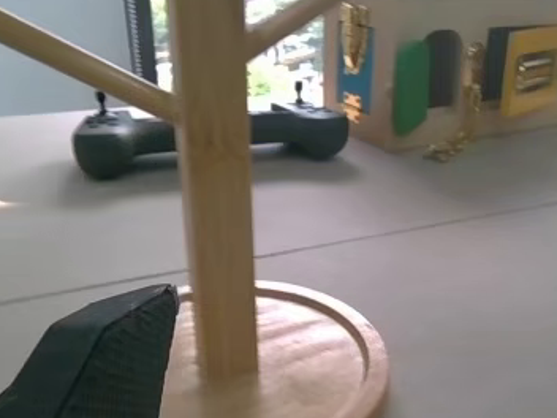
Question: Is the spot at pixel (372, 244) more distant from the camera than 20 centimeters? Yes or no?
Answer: yes

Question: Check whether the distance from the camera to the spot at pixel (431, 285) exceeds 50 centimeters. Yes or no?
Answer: no

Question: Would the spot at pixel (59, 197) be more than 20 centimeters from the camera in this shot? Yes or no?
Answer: yes

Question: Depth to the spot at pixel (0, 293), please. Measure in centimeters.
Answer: 30.2 centimeters

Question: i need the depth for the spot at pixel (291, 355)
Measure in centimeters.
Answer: 24.3 centimeters

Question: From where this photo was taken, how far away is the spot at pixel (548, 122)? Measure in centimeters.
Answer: 59.9 centimeters

